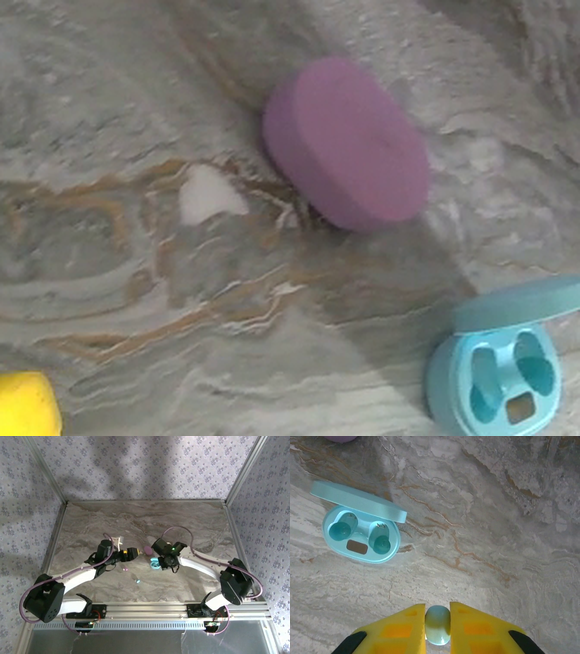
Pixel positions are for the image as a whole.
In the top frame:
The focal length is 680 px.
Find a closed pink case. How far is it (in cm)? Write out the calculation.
Location: (346, 144)
Endpoints: (294, 77), (401, 221)
Apparent size = √((401 − 294)² + (221 − 77)²) = 179 px
Real size ≈ 5.6 cm
Distance from the camera = focal length × real size / apparent size = 680 × 5.6 / 179 = 21.3 cm
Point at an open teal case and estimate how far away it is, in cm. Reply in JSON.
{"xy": [509, 379], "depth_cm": 23.6}
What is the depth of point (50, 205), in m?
0.172
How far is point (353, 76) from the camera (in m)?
0.219
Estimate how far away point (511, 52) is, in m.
0.330
